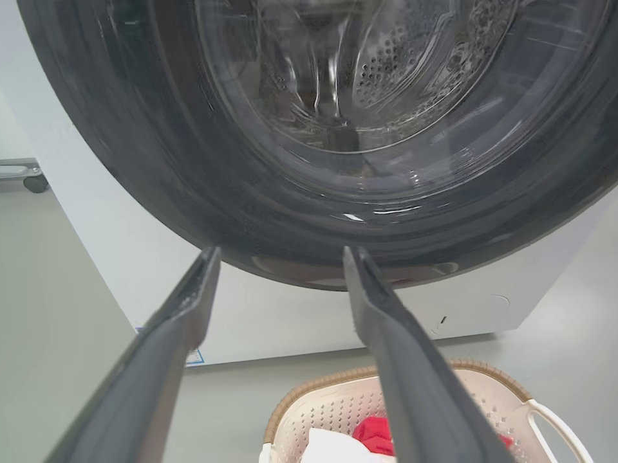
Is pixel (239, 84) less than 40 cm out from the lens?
yes

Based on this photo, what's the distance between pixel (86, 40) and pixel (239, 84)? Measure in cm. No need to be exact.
11 cm

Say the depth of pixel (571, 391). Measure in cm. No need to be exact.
54 cm

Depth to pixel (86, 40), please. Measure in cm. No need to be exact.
19 cm

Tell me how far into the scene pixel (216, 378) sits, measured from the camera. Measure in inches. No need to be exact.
19 in

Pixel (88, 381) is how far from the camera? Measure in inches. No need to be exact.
18 in

